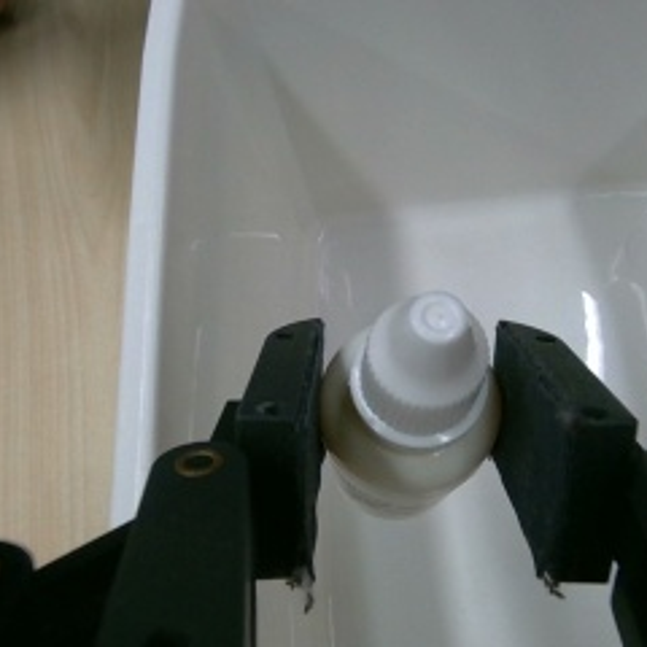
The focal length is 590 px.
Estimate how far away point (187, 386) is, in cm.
11.6
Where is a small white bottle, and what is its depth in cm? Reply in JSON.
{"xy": [408, 405], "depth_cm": 8.2}
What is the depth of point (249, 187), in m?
0.169
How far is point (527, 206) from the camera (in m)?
0.236
